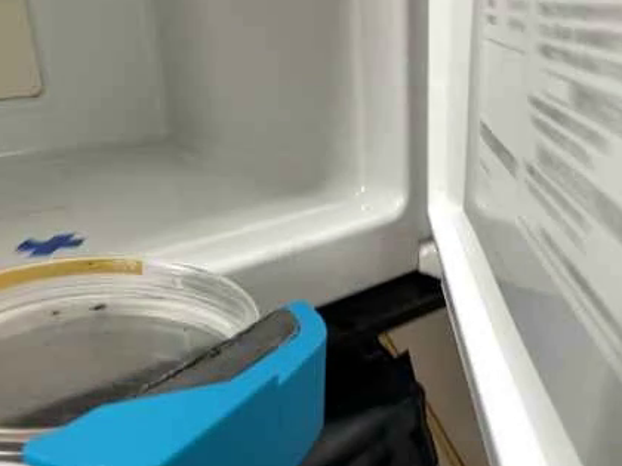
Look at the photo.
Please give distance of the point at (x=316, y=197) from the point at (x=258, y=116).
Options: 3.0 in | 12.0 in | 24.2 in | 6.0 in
3.0 in
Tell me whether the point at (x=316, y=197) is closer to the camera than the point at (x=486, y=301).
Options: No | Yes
No
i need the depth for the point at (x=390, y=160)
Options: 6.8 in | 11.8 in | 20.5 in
11.8 in
